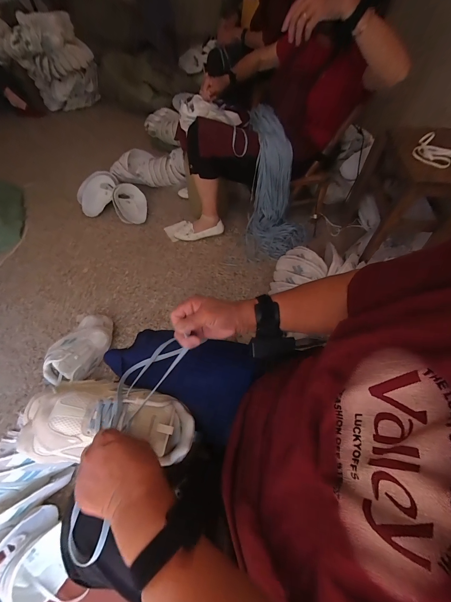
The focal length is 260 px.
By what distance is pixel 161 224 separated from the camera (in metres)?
1.287

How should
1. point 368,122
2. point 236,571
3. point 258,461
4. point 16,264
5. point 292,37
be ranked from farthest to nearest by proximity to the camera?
point 16,264, point 368,122, point 292,37, point 258,461, point 236,571

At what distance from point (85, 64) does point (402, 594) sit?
292.9 cm

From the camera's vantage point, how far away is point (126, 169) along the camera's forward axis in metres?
1.366

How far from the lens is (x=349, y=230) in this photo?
120.3 cm

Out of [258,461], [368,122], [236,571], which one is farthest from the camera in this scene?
[368,122]

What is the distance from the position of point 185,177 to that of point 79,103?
4.938 feet

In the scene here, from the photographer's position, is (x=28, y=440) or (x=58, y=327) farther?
(x=58, y=327)

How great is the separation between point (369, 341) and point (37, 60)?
107.56 inches

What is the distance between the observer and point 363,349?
0.790 ft

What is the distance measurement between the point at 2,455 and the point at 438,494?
34.76 inches

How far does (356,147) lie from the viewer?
3.638 ft

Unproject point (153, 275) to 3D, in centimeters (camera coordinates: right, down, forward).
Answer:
(-31.2, -10.8, 111.6)

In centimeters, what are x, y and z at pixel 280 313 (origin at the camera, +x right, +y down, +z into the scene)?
(8.6, 2.0, 40.5)

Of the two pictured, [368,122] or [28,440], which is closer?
[28,440]

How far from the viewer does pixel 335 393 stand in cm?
24.6

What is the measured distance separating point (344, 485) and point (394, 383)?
0.087 metres

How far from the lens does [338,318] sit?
1.255 ft

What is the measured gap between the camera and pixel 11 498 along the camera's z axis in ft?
2.030

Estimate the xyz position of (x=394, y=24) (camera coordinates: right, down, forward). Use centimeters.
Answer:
(39.1, -63.7, 59.8)

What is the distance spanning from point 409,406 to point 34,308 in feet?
3.979

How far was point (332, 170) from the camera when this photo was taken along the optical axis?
1181mm

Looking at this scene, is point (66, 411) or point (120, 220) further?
point (120, 220)
